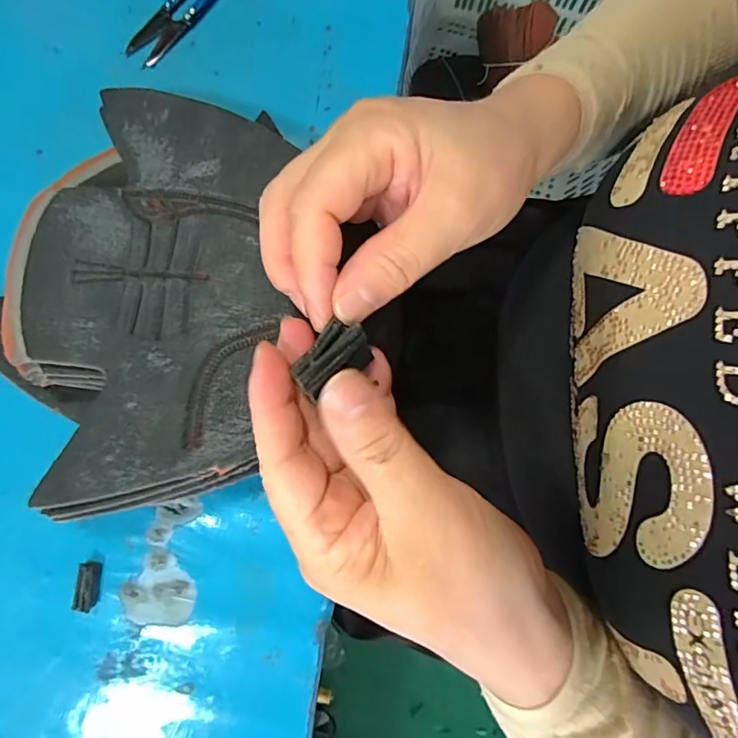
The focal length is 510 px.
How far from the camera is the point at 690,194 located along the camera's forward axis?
0.179 meters

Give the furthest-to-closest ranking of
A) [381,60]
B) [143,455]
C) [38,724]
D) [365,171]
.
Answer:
[381,60]
[38,724]
[143,455]
[365,171]

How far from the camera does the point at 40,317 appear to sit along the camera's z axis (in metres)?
0.224

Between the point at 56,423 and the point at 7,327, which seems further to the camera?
the point at 56,423

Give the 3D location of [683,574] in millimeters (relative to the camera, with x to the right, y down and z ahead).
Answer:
(99, 64, 177)

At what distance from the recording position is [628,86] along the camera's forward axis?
225mm

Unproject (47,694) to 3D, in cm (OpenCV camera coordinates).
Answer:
(-15.5, 15.5, 24.2)

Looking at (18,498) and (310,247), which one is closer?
(310,247)

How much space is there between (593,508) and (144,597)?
0.682ft

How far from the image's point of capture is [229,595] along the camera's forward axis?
0.251 metres

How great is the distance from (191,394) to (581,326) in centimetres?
17.1

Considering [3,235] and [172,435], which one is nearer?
[172,435]

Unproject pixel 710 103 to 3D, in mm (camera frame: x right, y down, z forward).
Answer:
(120, -95, 184)

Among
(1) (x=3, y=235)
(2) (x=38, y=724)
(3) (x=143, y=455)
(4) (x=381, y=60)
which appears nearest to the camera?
(3) (x=143, y=455)

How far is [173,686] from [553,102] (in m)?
0.309

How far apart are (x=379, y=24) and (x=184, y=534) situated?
31.5cm

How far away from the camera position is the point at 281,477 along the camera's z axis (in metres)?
0.173

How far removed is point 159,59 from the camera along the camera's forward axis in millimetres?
287

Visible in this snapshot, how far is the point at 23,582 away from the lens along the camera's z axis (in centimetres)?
24.7

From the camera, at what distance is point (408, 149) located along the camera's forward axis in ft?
0.557

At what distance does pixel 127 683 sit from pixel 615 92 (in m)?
0.351

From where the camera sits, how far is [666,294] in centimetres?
18.4

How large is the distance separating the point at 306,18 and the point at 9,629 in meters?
0.376
